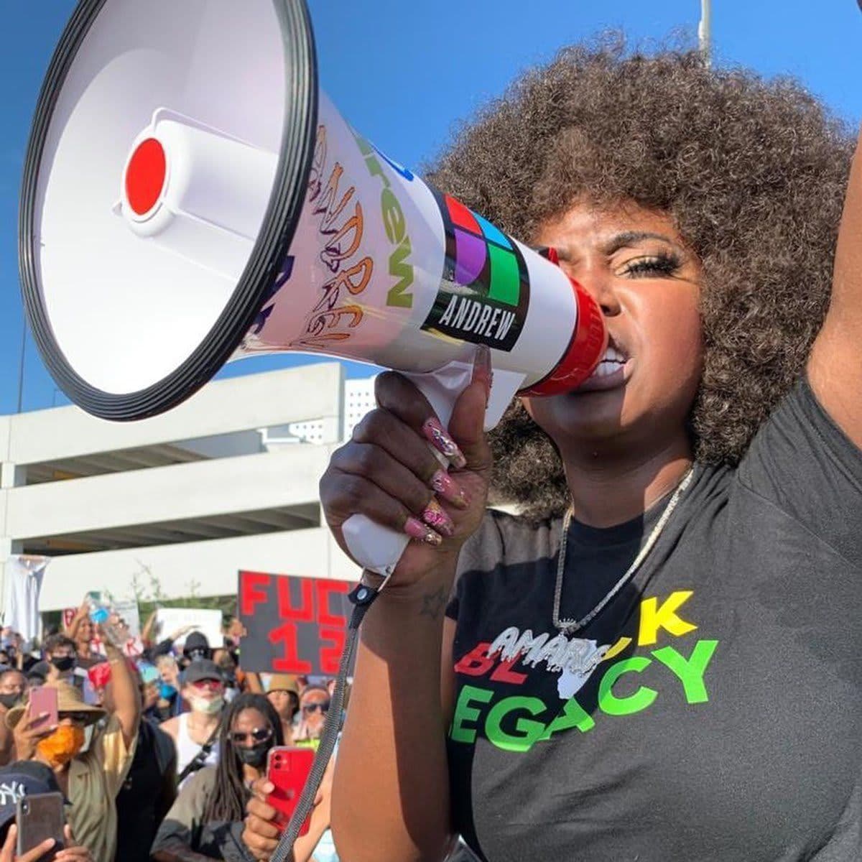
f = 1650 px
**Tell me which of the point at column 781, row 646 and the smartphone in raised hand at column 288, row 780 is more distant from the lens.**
The smartphone in raised hand at column 288, row 780

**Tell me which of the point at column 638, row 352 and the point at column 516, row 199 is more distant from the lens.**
The point at column 516, row 199

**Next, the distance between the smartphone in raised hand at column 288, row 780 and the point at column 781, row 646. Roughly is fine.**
Approx. 1.3 m

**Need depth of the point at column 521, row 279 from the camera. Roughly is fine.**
Approx. 2.0 m

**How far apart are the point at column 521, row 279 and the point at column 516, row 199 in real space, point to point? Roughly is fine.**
Approx. 0.5 m

